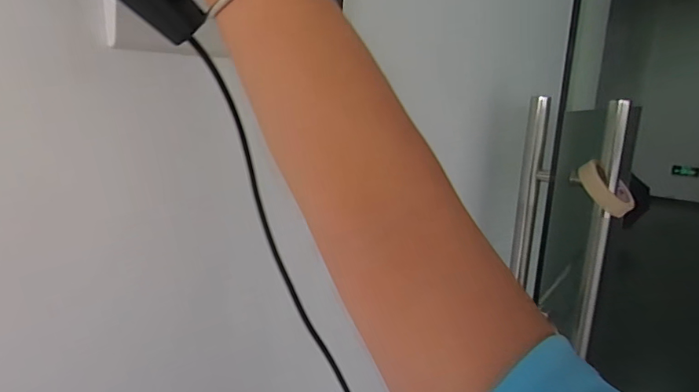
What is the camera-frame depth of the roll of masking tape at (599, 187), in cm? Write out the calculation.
Opposite edges: (582, 165), (629, 211)
Actual size across the line of sight ≈ 11.5 cm
Size in the image = √((629 − 582)² + (211 − 165)²) = 66 px
Focal length ≈ 450 px
Distance = focal length × actual size / size in the image = 450 × 11.5 / 66 = 78.4 cm
